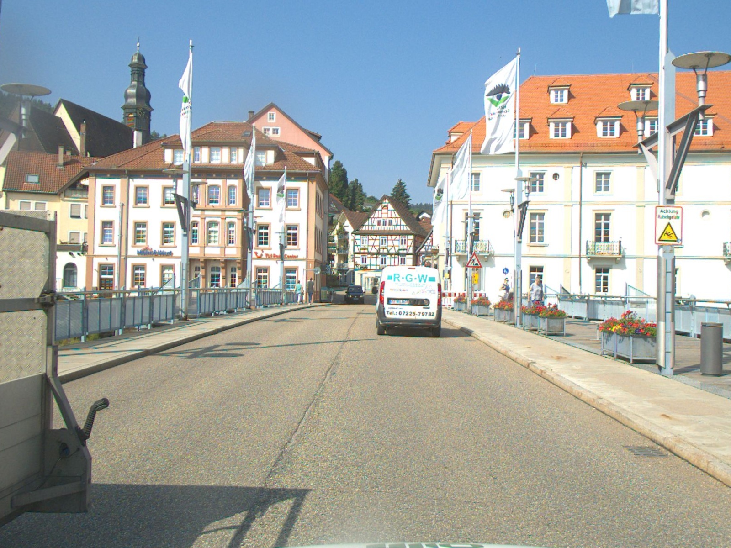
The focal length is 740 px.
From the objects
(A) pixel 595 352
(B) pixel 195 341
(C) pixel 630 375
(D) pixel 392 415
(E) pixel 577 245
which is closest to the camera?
(D) pixel 392 415

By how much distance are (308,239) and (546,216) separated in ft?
68.4

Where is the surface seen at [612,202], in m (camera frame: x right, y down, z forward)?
(17.10, -4.69, 50.61)

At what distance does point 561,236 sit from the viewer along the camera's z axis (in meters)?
51.2

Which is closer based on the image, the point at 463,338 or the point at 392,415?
the point at 392,415

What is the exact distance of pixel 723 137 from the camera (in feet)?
165

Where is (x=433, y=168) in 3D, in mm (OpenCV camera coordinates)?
(5398, -7965, 58251)

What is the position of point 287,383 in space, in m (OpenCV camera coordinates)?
(-1.06, 1.40, 9.97)

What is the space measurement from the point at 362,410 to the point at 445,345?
8.75 m

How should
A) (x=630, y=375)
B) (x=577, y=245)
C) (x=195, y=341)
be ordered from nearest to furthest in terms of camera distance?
(x=630, y=375), (x=195, y=341), (x=577, y=245)

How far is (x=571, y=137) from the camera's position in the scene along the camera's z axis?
52.4 metres

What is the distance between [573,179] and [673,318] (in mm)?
31139

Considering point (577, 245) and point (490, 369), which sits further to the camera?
point (577, 245)

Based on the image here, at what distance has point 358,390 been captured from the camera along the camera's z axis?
952cm

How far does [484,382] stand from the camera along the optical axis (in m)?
10.7

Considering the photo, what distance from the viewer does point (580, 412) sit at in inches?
330

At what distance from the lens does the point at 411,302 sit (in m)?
19.6

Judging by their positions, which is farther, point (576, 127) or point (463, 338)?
point (576, 127)

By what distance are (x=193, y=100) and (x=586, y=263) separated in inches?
1351

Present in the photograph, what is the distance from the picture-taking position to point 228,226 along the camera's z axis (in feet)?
205

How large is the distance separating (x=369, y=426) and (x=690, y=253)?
156 ft

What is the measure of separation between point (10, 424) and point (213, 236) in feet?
198

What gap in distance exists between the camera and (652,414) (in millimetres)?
7706
